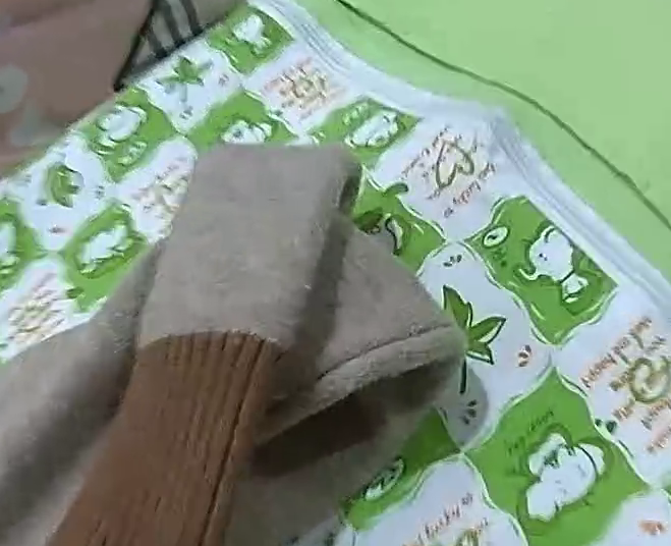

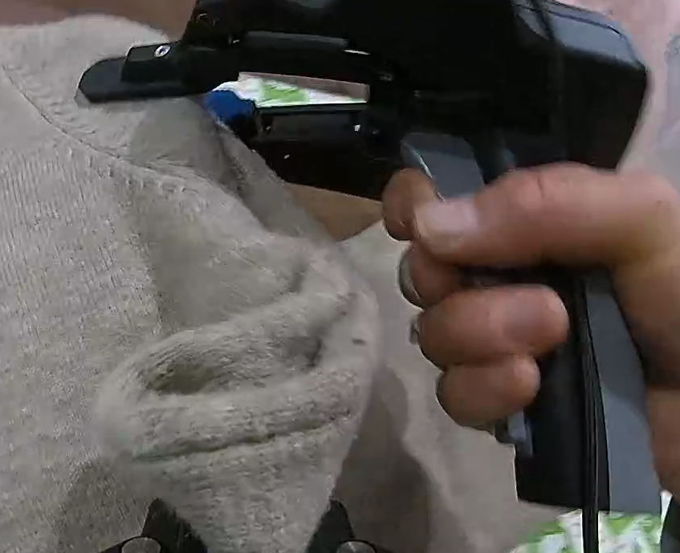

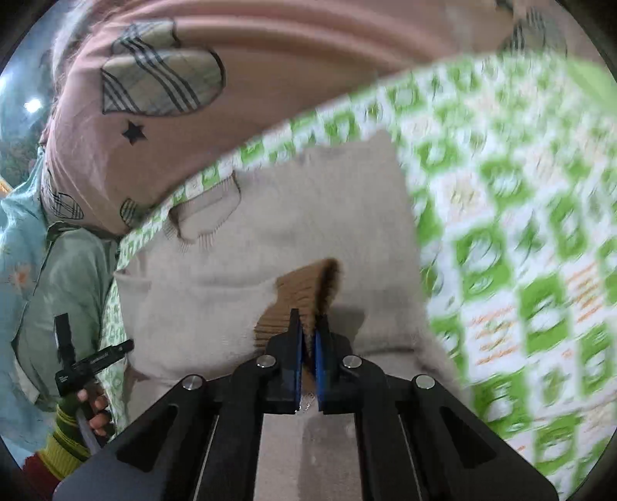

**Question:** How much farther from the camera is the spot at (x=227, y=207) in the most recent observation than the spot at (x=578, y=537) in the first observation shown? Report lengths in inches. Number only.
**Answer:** 4.7

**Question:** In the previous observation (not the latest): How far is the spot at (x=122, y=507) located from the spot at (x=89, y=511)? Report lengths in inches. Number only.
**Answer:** 0.3

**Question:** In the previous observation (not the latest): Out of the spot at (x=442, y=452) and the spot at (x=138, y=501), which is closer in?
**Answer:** spot at (x=138, y=501)

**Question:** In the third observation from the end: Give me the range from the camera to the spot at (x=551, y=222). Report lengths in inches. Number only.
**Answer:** 10.1

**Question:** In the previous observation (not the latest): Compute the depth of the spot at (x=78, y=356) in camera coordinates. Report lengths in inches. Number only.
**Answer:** 4.1

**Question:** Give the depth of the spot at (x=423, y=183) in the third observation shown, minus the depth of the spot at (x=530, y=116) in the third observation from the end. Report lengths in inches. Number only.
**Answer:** -5.7

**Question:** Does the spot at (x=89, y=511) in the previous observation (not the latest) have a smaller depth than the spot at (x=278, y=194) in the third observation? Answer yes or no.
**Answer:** yes

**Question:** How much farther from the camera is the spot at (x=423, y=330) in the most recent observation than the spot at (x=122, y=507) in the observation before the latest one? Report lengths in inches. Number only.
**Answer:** 1.2

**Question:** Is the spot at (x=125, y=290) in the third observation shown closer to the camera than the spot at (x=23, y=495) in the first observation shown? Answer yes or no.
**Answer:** no

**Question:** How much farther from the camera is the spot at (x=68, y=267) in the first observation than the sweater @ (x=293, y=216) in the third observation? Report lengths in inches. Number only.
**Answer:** 2.5

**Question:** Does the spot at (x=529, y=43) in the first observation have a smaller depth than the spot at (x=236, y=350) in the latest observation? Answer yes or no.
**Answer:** no

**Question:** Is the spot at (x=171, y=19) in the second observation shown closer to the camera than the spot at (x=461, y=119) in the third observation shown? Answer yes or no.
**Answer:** no

